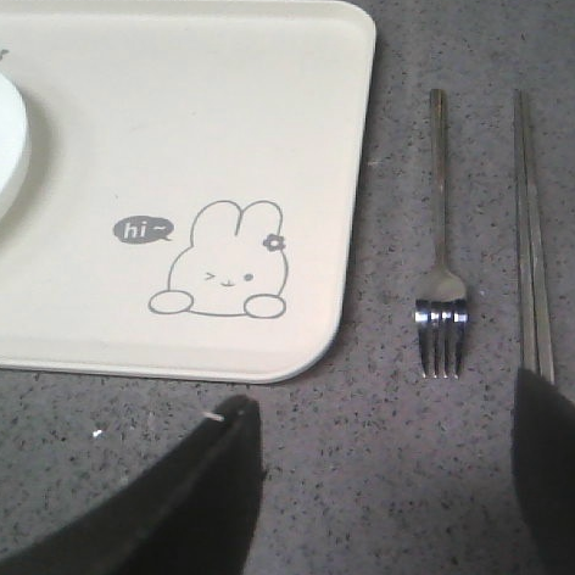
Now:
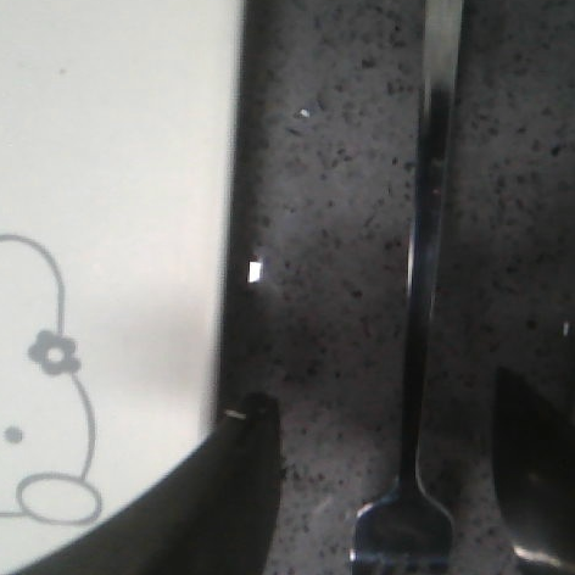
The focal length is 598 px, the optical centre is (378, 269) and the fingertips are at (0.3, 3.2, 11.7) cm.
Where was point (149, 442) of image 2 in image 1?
[313, 277]
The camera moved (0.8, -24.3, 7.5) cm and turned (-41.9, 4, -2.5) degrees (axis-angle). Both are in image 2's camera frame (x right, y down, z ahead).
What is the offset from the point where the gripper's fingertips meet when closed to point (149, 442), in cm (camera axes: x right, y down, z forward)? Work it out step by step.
Match in image 1: (313, 277)
Lens distortion: small
With the camera's turn undone = (313, 277) rotated by (41.9, -4, 2.5) degrees = (251, -263)
Parallax in y = -263 − 442 = -705 px
Pixels from centre = -263 − 269 = -532 px
Depth = (focal length × move down − pixels from centre × move ahead) / parallax = (598 × (-24.3) − (-532) × 7.5) / (-705) = (-14531.4 − (-3990)) / (-705) = -10541.4 / (-705) = 15.0 cm
Right of the camera = (x − centre x) × depth / focal length = (149 − 378) × 15.0 / 598 = -5.7 cm
Down from the camera = (y − centre y) × depth / focal length = (442 − 269) × 15.0 / 598 = 4.3 cm
Offset = (right, down, depth) − fingertips = (-5.7, 4.3, 15.0) − (0.3, 3.2, 11.7) = (-6.0, 1.1, 3.3) cm
Between the fingers? no
